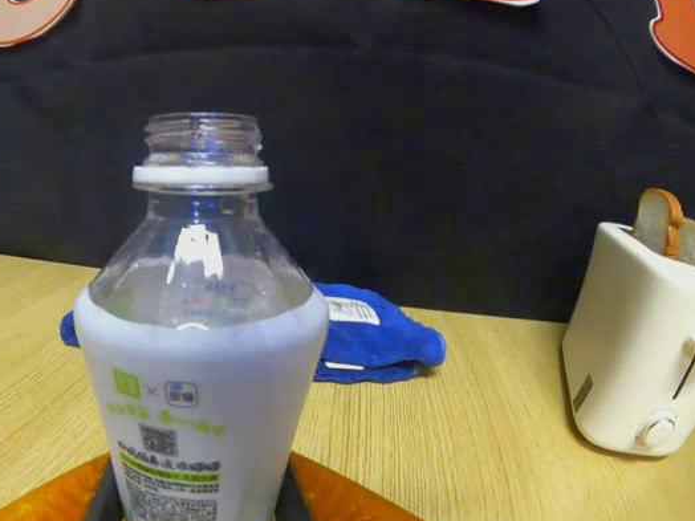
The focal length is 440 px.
Query: What depth would a depth sensor at the camera report for the spot at pixel (521, 411) in millimetres? Number only.
Result: 292
Query: Let me know the depth of the spot at pixel (153, 32). (Unit: millimetres) Number only.
Result: 341
Query: Which of the two, the spot at pixel (427, 300) or the spot at pixel (505, 165), is further from the camera?
Result: spot at pixel (427, 300)
